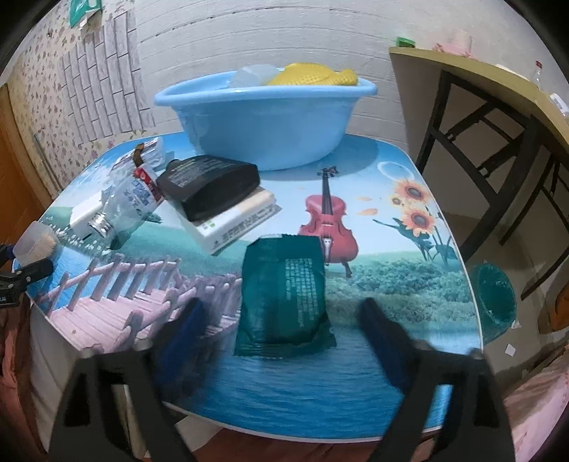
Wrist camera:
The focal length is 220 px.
Reading across the image the way English is read, which one comes earlier, the flask at (213,185) or the bottle at (125,206)?
a: the bottle
b: the flask
Answer: a: the bottle
Dragging the bottle at (125,206) to the right in the image: away from the centre or toward the centre?
a: away from the centre
b: toward the centre
Answer: b: toward the centre
